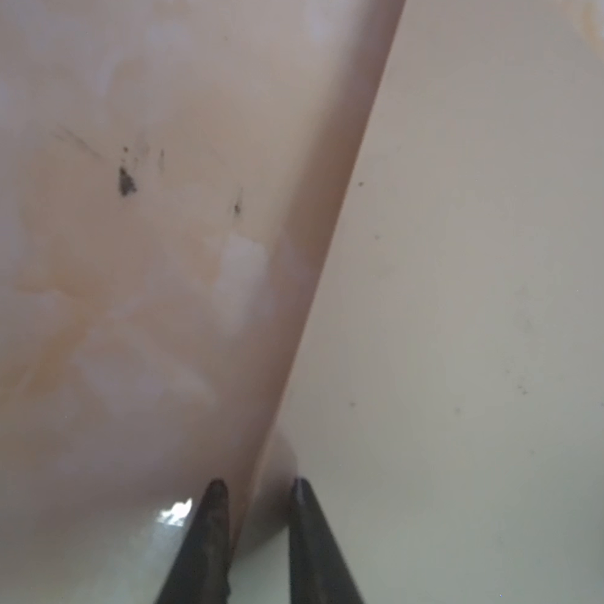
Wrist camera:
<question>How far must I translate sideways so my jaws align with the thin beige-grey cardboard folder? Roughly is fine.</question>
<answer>right: 0.09 meters</answer>
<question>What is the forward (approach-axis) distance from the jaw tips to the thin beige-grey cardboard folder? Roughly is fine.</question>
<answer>0.04 meters</answer>
